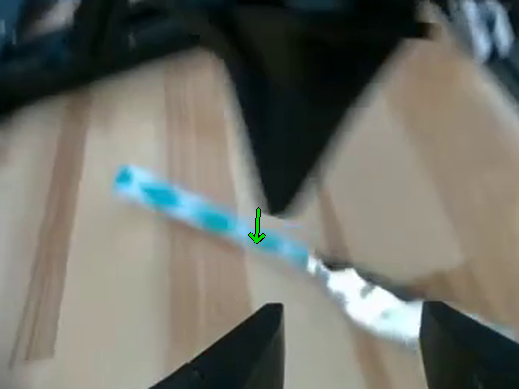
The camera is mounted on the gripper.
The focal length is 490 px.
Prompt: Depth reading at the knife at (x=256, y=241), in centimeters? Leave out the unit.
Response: 23.1

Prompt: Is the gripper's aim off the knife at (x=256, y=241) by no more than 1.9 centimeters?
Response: no

